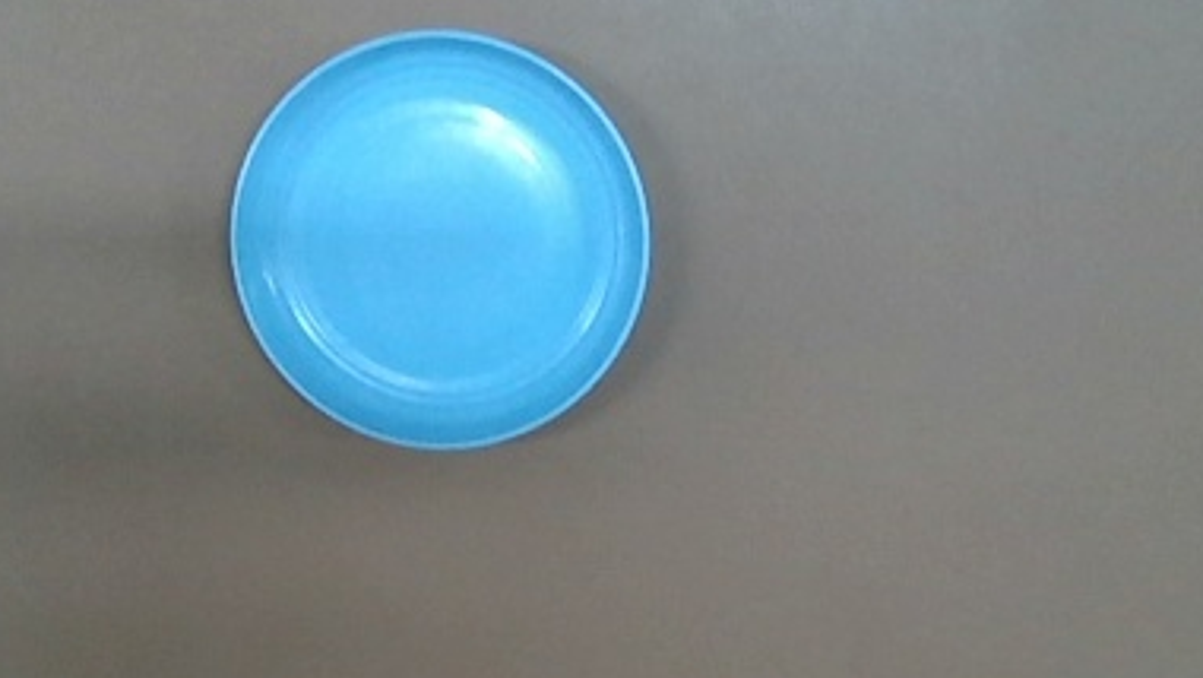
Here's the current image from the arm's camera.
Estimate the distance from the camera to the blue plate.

About 59.5 centimetres from the camera.

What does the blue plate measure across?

Looks like 19.9 centimetres.

